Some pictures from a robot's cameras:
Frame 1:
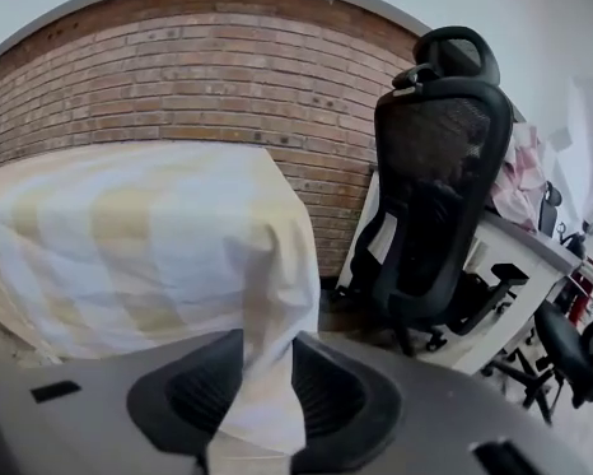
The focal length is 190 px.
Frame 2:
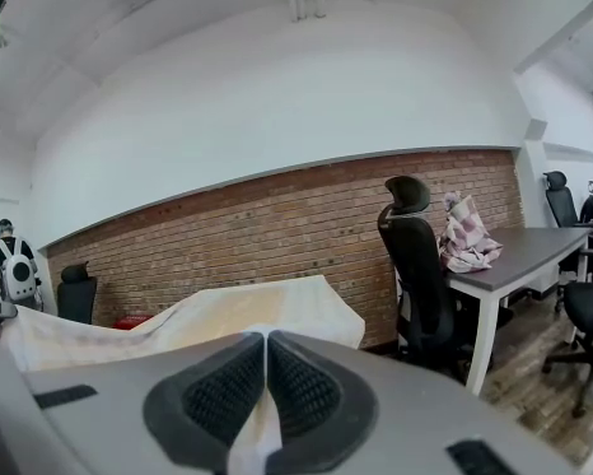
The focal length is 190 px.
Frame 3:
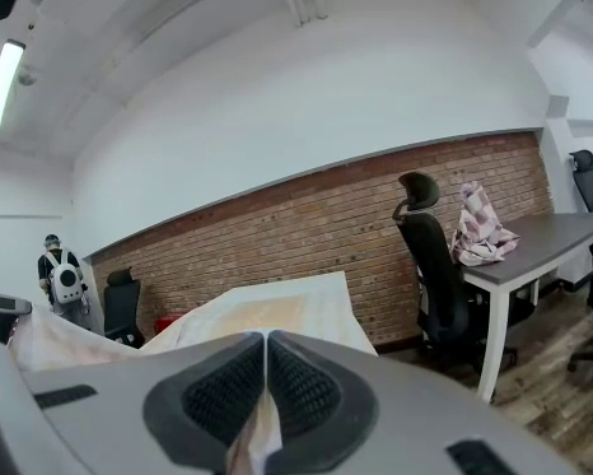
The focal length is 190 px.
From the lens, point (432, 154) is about 122.7cm away.
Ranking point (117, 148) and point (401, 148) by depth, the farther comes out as point (117, 148).
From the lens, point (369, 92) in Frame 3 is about 114.7cm away.
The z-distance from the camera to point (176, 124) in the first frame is 60.9cm.
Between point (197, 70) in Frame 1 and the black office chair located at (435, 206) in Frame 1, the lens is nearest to the black office chair located at (435, 206) in Frame 1.
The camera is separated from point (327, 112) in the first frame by 72.7cm.
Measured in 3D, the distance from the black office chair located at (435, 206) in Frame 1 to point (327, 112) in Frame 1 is 56.4cm.
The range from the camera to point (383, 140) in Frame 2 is 116.3cm.
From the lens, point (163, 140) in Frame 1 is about 62.4cm away.
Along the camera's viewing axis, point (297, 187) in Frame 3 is 140.0cm out.
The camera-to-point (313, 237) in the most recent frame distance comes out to 139.5cm.
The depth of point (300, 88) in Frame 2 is 114.5cm.
